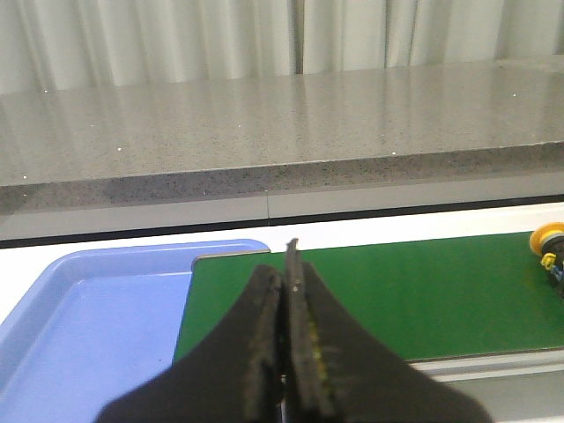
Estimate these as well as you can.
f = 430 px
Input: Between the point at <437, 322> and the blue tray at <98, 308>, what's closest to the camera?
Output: point at <437, 322>
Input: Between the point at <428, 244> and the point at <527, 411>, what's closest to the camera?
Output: point at <527, 411>
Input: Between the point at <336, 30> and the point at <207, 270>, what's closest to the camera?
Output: point at <207, 270>
